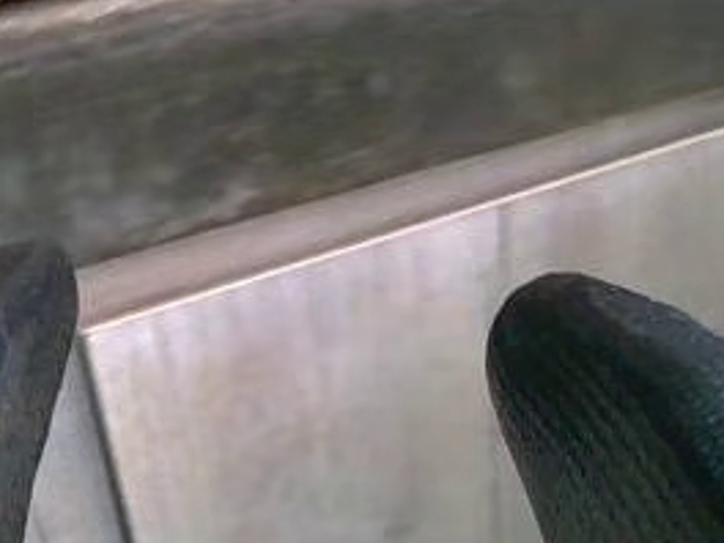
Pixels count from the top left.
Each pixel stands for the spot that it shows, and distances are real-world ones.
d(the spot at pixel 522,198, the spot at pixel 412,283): 1.9 inches.
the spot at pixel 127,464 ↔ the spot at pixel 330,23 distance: 6.6 inches.
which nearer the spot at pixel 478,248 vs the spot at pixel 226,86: The spot at pixel 226,86.
